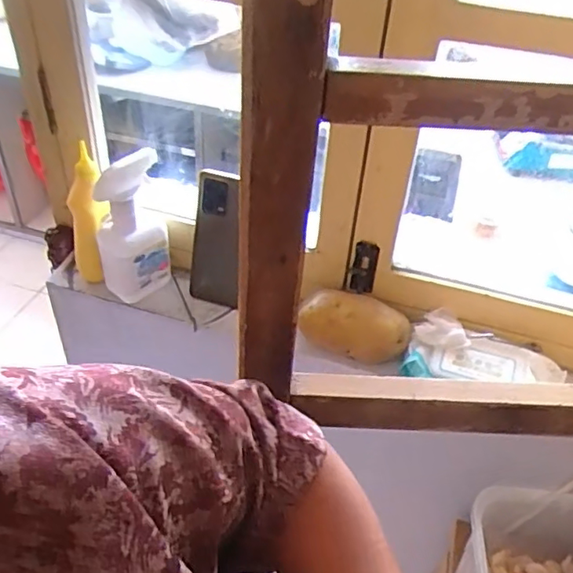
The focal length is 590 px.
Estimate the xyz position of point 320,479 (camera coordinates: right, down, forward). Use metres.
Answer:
(0.022, 0.122, 0.373)

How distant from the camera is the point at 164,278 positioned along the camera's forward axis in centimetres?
73.8

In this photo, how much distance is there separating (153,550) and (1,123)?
7.577ft

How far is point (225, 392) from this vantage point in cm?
37.9

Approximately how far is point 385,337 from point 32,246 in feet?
6.546

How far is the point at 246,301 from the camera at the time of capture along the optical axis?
410mm

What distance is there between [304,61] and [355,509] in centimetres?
26.8

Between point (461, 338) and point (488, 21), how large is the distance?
32.4cm

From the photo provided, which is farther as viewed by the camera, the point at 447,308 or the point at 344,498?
the point at 447,308

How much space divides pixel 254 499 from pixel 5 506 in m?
0.170

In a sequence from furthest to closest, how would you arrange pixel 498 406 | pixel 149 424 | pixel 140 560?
1. pixel 498 406
2. pixel 149 424
3. pixel 140 560

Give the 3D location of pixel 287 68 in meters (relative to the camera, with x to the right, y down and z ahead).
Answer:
(0.001, -0.112, 0.303)

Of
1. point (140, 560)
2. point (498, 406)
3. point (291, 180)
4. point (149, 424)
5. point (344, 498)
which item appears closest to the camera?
point (140, 560)

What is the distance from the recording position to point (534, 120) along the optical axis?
31.9 centimetres

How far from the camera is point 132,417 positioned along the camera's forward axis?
0.902ft

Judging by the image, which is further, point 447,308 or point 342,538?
point 447,308

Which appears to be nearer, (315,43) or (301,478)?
(315,43)

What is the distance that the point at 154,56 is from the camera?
1.902 m

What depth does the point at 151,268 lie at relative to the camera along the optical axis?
2.343ft

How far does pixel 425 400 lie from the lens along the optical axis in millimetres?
477

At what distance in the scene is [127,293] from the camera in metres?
0.723

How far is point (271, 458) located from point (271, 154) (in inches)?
7.08

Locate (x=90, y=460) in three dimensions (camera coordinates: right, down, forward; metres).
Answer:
(-0.075, 0.067, 0.227)
